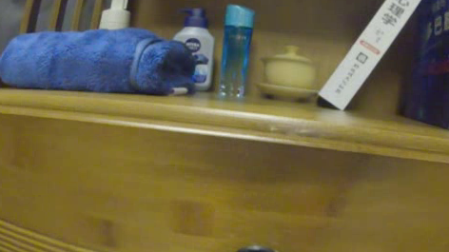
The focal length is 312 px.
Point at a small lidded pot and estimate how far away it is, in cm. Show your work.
Pixel: (290, 72)
Edge pixels: (263, 70), (316, 75)
Apparent size = sqrt((316 - 263)**2 + (75 - 70)**2) = 53 px
Physical size ~ 6.9 cm
Depth = focal length * physical size / apparent size = 312 * 6.9 / 53 = 40.6 cm
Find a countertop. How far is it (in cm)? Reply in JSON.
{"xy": [302, 121], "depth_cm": 14.8}
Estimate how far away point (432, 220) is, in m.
0.142
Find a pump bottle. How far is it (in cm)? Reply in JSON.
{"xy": [117, 5], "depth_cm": 38.0}
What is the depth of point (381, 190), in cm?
14.0
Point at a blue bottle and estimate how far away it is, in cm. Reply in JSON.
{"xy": [236, 50], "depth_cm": 40.4}
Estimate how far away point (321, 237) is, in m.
0.145
